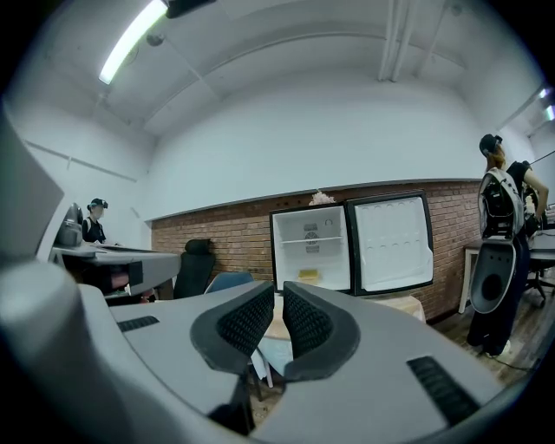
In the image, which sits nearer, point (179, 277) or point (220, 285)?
point (220, 285)

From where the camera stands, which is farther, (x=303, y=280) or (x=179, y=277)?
(x=179, y=277)

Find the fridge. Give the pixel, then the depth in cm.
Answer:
(312, 250), 88.5 cm

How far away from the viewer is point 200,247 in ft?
4.129

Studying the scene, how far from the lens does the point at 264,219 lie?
125.6cm

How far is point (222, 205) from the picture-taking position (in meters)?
1.305

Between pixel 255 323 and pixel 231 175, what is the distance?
131.1cm

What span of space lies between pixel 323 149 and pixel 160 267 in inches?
46.84

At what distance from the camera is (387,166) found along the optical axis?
33.25 inches

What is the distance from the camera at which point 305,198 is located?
116.5cm

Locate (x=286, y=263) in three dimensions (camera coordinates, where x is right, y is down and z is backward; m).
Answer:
(0.060, 0.324, -0.920)

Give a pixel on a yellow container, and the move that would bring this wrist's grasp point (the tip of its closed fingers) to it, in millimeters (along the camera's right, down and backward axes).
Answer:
[309, 276], offset (208, 325, -699)

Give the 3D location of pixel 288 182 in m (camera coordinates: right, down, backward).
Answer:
(0.082, -0.298, -1.058)

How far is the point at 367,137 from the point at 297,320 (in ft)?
4.397

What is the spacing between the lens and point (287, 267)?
0.917 meters

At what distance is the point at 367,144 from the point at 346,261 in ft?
3.175

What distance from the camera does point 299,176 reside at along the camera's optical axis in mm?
1034

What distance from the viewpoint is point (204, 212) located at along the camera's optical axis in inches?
58.53

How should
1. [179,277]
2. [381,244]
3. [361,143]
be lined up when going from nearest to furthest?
[381,244] → [361,143] → [179,277]
